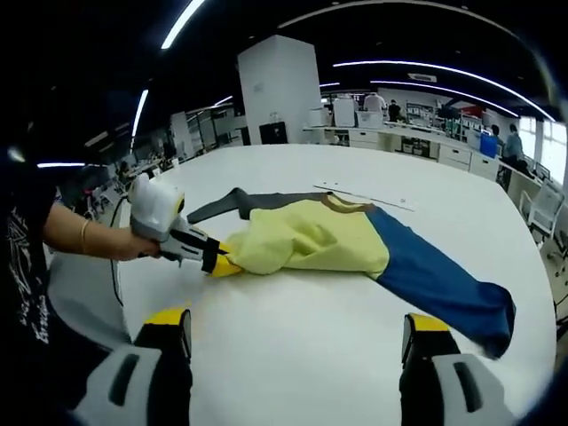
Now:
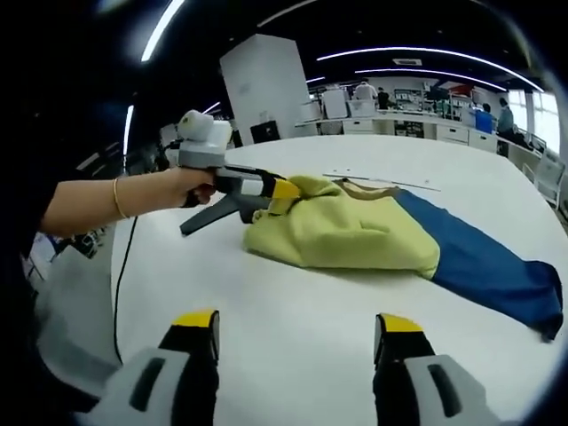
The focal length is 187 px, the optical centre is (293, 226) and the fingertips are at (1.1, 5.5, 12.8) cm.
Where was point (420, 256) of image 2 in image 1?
[368, 261]
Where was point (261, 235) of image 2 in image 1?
[241, 237]
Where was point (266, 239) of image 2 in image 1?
[244, 241]
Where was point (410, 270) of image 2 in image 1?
[359, 272]
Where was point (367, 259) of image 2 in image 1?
[325, 262]
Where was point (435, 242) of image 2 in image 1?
[387, 252]
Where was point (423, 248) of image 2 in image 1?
[373, 254]
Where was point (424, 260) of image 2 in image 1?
[371, 264]
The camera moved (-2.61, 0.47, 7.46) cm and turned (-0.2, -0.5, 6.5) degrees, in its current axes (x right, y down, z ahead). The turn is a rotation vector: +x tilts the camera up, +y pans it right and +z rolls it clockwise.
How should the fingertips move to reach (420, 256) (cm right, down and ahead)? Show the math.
Same point in image 1: (368, 261)
Lens distortion: too large to triangulate
Estimated depth ≈ 16.5 cm
Right of the camera ≈ 13.5 cm
Down from the camera ≈ 3.1 cm
Offset = (right, down, depth) - fingertips = (13.5, 3.1, 16.5) - (1.1, 5.5, 12.8) = (12.4, -2.4, 3.7) cm
Between the fingers? no
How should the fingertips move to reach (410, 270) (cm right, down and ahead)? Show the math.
Same point in image 1: (359, 272)
Lens distortion: too large to triangulate
Estimated depth ≈ 17.9 cm
Right of the camera ≈ 13.3 cm
Down from the camera ≈ 5.0 cm
Offset = (right, down, depth) - fingertips = (13.3, 5.0, 17.9) - (1.1, 5.5, 12.8) = (12.2, -0.5, 5.1) cm
Between the fingers? no
